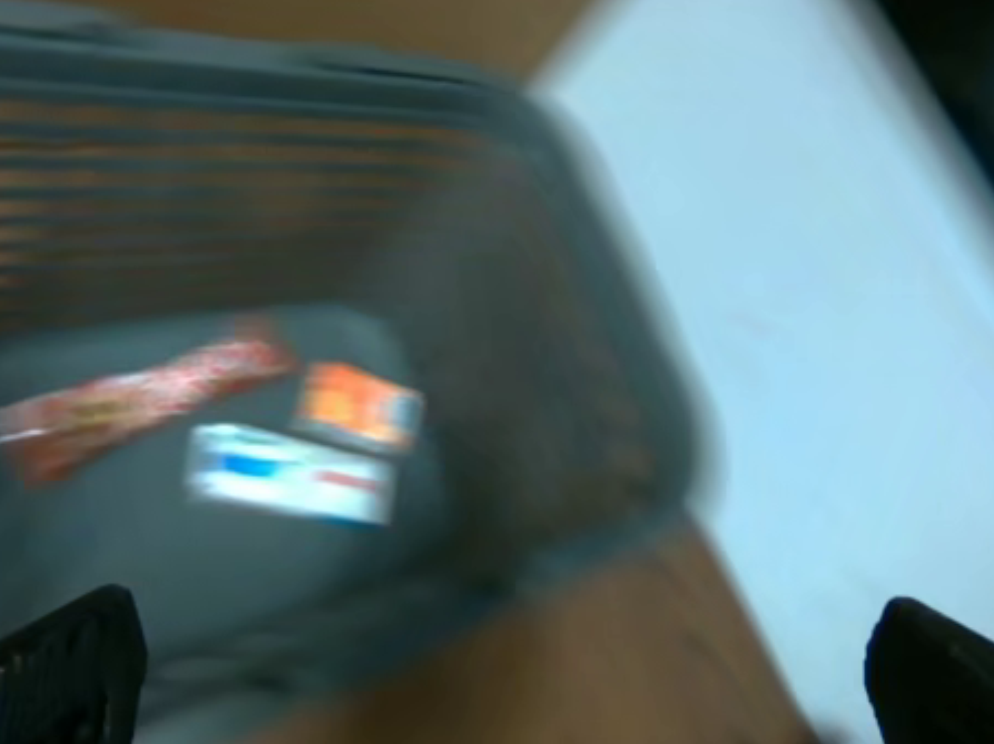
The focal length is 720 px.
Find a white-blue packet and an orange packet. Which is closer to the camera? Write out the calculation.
White-blue packet: at (288, 472), depth ~ 52.4 cm
Orange packet: at (358, 402), depth ~ 57.9 cm
Comparison: 52.4 < 57.9
Closer to the camera: white-blue packet
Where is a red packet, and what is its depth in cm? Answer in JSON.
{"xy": [132, 396], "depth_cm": 48.4}
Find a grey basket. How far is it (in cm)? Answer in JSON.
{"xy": [586, 339], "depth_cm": 45.8}
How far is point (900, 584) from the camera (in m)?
0.646
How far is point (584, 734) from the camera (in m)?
0.612
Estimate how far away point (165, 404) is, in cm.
49.4
